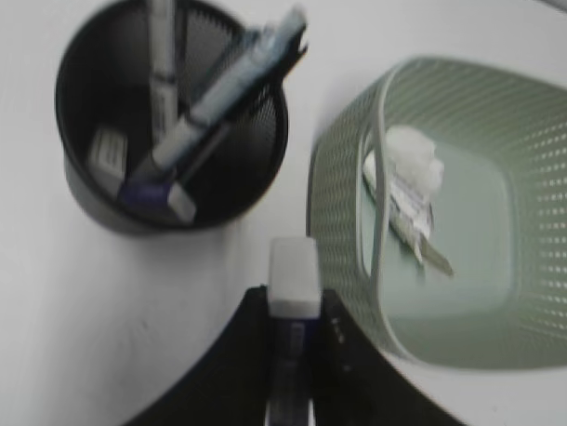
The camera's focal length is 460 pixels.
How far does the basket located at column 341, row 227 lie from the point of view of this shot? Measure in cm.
Estimated at 22.6 cm.
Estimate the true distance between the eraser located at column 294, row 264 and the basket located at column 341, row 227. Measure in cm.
Approximately 12.2 cm.
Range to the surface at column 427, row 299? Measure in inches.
12.6 in.
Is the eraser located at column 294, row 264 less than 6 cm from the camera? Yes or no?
No
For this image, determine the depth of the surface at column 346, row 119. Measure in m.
The depth is 0.251 m.
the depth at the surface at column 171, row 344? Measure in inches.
9.8 in.
